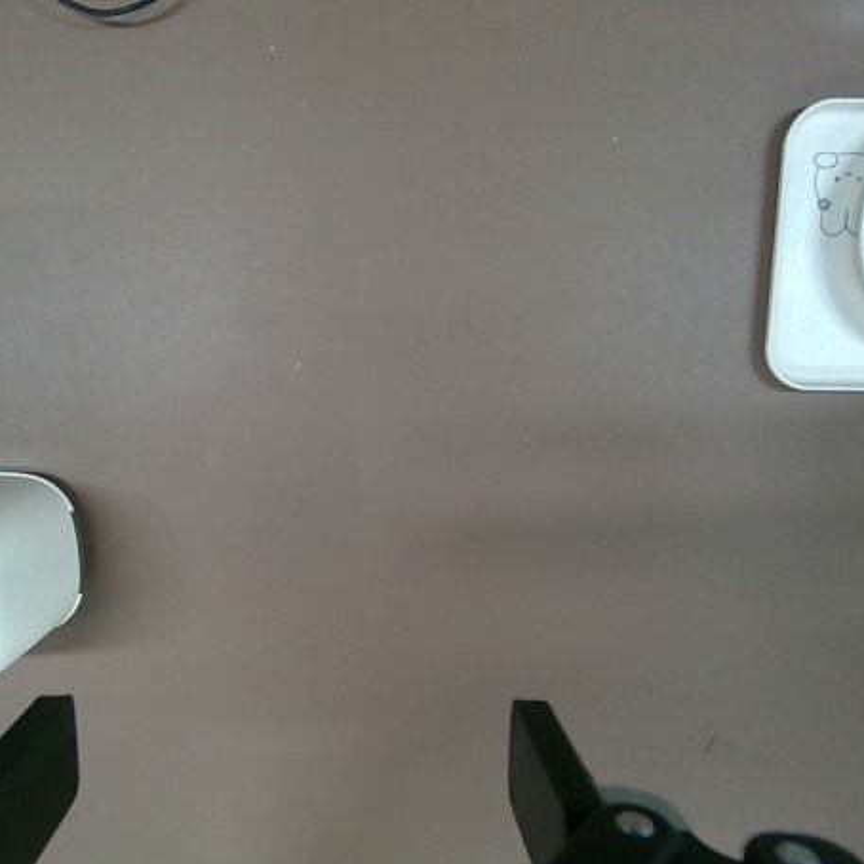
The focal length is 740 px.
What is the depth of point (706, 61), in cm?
56.0
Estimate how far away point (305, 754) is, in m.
0.64
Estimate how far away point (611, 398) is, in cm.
59.4
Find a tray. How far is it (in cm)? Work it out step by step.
Pixel: (834, 341)
Edges: (853, 99), (853, 389)
Apparent span = 389 - 99 = 290 px
Actual span ≈ 22.0 cm
Distance from the camera = focal length * actual span / apparent span = 740 * 22.0 / 290 = 56.1 cm
